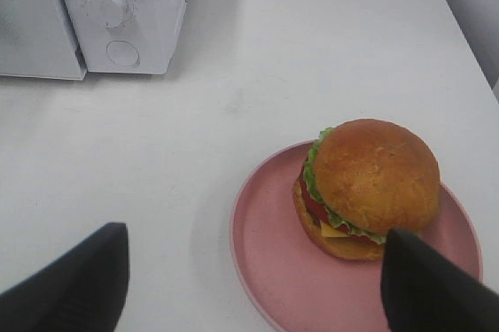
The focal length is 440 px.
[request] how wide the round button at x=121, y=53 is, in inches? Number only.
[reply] 1.3
